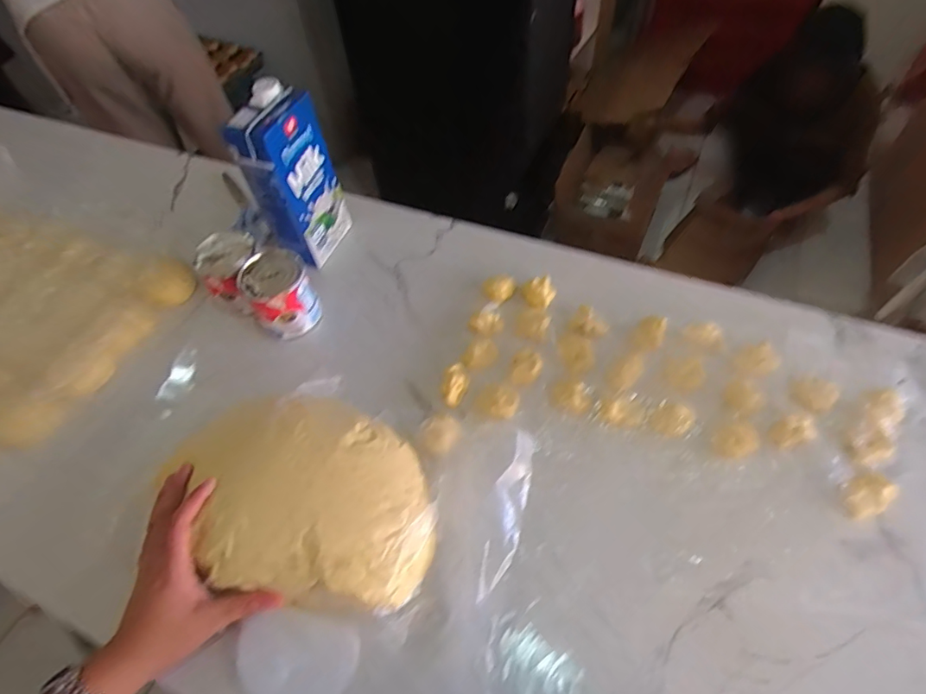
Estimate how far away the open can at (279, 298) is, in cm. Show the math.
Edges: (258, 252), (303, 335)
Actual span ≈ 11.3 cm
Apparent span = √((303 - 258)² + (335 - 252)²) = 94 px
Focal length ≈ 500 px
Depth = focal length × actual span / apparent span = 500 × 11.3 / 94 = 60.1 cm
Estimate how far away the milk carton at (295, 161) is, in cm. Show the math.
Edges: (252, 87), (334, 249)
Actual span ≈ 22.5 cm
Apparent span = √((334 - 252)² + (249 - 87)²) = 182 px
Depth = focal length × actual span / apparent span = 500 × 22.5 / 182 = 61.8 cm
